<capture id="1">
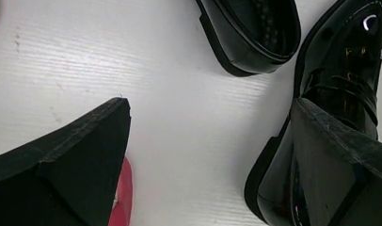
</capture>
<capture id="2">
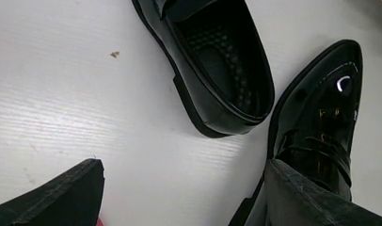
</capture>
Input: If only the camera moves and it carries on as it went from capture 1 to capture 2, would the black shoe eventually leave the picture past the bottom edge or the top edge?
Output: The bottom edge
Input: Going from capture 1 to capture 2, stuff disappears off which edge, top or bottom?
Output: Bottom
